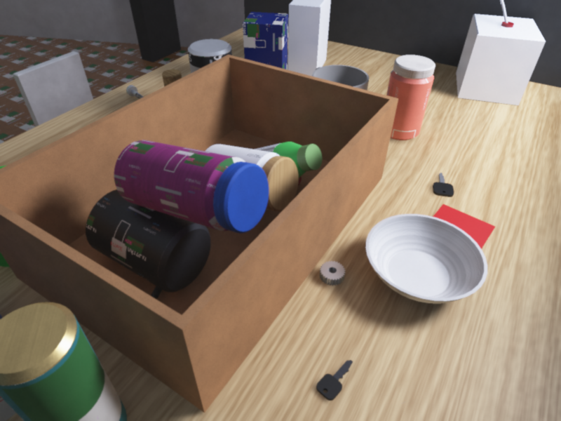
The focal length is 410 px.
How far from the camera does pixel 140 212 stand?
40.3 cm

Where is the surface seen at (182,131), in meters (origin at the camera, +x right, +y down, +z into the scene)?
(-0.135, -0.109, 0.566)

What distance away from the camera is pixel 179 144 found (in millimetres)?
571

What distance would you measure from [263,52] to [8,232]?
1.682ft

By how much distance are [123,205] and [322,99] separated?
291mm

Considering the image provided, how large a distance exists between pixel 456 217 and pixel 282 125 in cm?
27.4

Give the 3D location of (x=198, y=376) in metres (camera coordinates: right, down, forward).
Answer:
(-0.060, 0.121, 0.299)

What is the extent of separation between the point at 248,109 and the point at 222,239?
0.24m

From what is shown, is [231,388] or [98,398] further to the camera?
[231,388]

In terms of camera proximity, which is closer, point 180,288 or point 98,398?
point 98,398

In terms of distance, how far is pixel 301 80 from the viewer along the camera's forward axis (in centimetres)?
54.9

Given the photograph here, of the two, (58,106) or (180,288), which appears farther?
(58,106)

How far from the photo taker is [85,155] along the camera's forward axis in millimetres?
447

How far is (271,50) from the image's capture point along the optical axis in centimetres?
71.4

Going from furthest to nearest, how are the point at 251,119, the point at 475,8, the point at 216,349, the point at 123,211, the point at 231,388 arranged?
the point at 475,8 > the point at 251,119 > the point at 123,211 > the point at 231,388 > the point at 216,349

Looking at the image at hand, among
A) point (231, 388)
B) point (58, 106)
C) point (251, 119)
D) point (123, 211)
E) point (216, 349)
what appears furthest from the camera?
point (58, 106)

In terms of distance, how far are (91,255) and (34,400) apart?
245 mm

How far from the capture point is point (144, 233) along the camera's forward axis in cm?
38.7

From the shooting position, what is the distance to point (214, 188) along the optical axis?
32.1 cm

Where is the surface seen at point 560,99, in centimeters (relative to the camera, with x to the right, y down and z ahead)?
(52.3, -20.8, 76.7)

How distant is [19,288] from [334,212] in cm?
33.8

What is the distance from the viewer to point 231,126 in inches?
25.98

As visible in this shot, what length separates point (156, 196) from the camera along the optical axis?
0.35 meters
